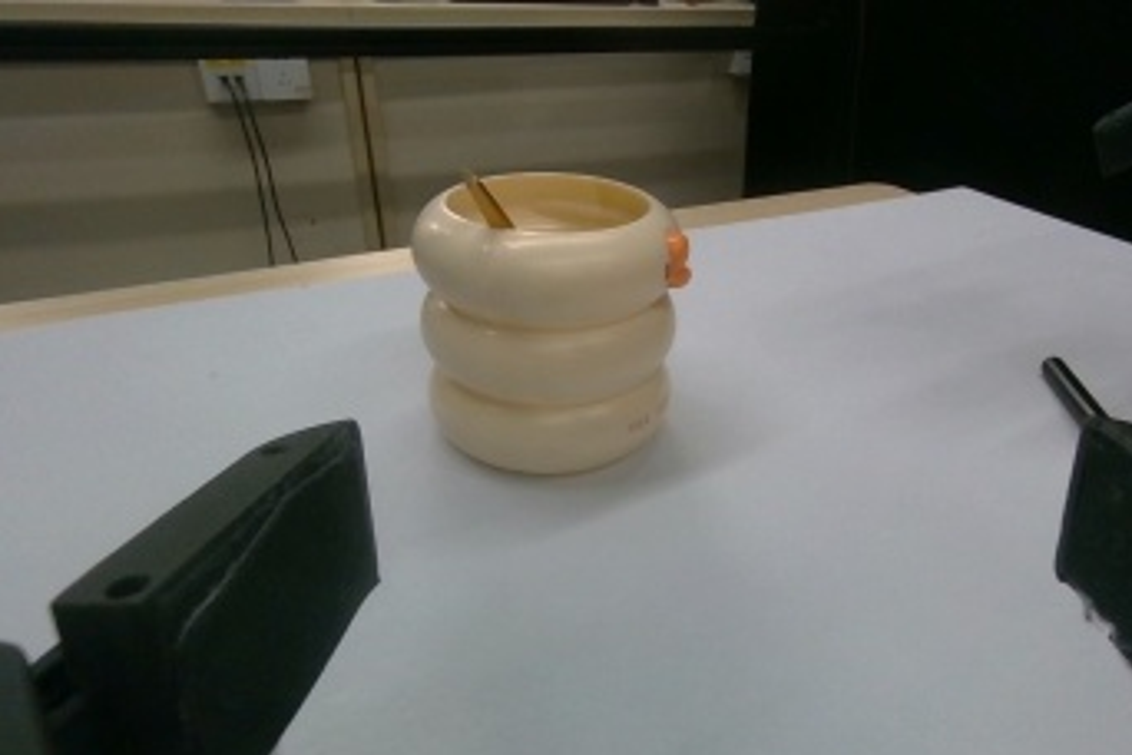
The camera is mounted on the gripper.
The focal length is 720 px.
**Question:** What is the distance between the camera and the cup? No need to be exact.
**Answer:** about 25cm

**Question:** Judging by the image, how wide do you think the cup is? No need to be exact.
**Answer:** about 10cm

